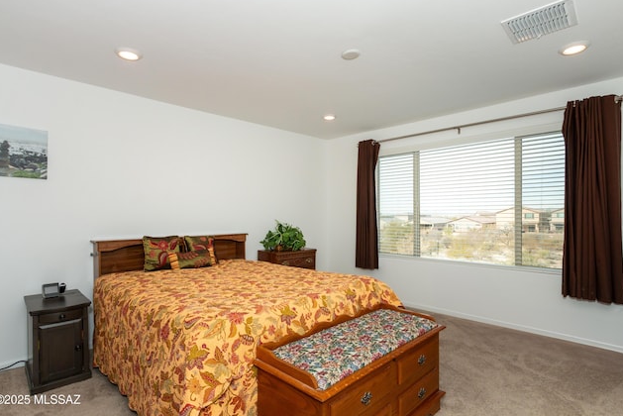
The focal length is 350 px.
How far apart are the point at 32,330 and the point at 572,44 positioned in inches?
174

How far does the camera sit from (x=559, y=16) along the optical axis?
2159mm

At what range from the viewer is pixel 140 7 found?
2046 millimetres

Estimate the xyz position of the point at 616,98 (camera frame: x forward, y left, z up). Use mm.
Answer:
(3110, -2741, 984)

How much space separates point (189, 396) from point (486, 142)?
12.9 ft

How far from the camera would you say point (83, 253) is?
126 inches

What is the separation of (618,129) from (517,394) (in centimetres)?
250

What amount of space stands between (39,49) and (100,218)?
58.1 inches

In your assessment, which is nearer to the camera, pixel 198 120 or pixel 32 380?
pixel 32 380

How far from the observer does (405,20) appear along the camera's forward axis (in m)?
2.20

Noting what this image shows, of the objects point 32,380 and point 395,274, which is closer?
point 32,380

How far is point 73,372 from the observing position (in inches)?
102

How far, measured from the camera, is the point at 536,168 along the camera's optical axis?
12.1ft

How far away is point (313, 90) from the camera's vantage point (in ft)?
11.1

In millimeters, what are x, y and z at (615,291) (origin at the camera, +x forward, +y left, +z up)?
(3093, -2715, -747)

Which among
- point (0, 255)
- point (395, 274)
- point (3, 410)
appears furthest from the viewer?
point (395, 274)

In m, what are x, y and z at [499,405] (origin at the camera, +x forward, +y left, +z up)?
(2.28, -1.24, -1.30)

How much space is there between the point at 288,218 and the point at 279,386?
347 cm

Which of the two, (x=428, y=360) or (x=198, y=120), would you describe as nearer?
(x=428, y=360)

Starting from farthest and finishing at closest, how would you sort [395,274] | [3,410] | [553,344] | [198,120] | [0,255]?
[395,274]
[198,120]
[553,344]
[0,255]
[3,410]

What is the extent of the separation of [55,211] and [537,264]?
186 inches

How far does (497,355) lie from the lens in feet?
10.1

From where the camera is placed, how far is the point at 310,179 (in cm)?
540
